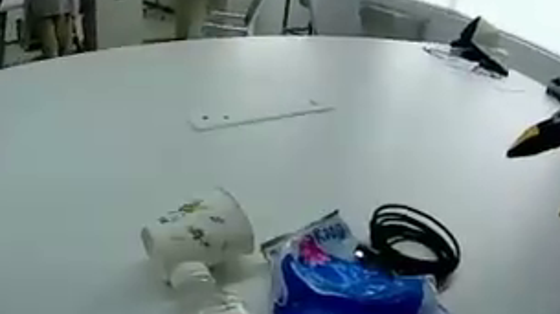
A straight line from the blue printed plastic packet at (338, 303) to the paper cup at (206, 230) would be 12.4 cm long.
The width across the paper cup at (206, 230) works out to 5.6 cm.
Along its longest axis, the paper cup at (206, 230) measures 8.7 cm.
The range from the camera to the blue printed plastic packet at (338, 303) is 29.7 cm.
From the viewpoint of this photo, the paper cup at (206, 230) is 32.0 cm away.
